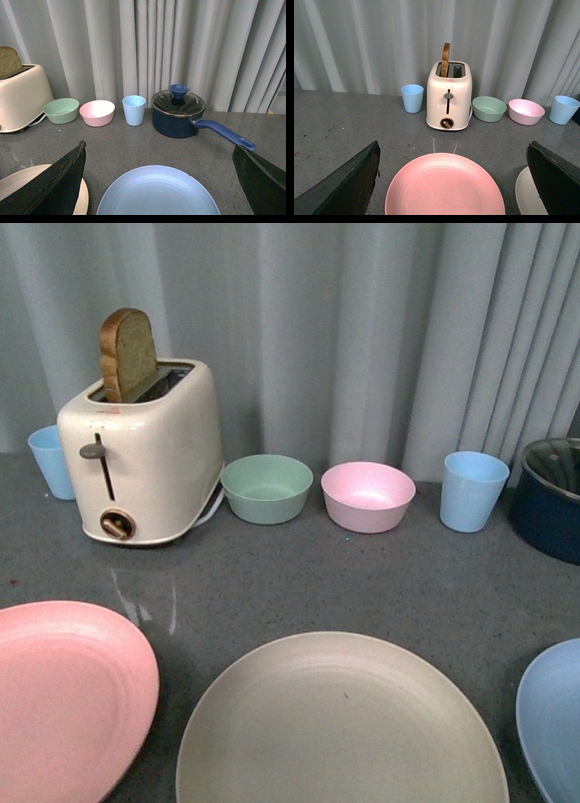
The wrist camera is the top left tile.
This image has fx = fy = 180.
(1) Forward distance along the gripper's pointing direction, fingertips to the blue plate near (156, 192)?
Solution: 16.4 cm.
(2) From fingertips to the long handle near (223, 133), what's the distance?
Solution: 36.7 cm.
